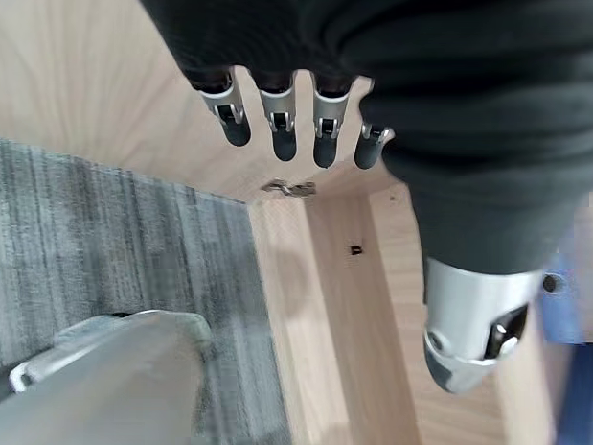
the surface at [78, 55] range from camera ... 11.1 inches
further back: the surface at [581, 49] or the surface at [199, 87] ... The surface at [199, 87]
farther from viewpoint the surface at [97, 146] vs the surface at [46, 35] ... The surface at [97, 146]
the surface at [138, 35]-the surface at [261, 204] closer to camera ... The surface at [138, 35]
